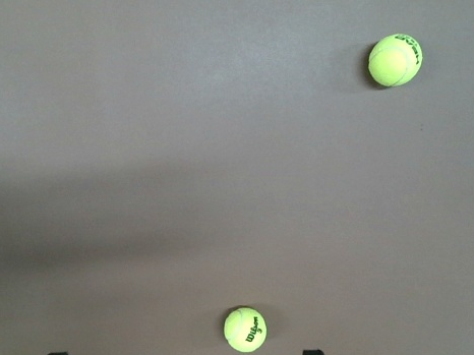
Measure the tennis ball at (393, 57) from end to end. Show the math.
Actual size ≈ 6.4 cm
Edge pixels: (378, 42), (412, 77)
Size in pixels = √((412 - 378)² + (77 - 42)²) = 49 px
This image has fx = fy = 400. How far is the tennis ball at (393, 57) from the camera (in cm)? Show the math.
Depth = focal length · actual size / size in pixels = 400 · 6.4 / 49 = 52.2 cm
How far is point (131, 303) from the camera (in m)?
0.65
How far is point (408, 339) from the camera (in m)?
0.68
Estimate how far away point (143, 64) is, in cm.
55.2
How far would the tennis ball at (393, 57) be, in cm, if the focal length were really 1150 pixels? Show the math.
Depth = focal length · actual size / size in pixels = 1150 · 6.4 / 49 = 150.2 cm
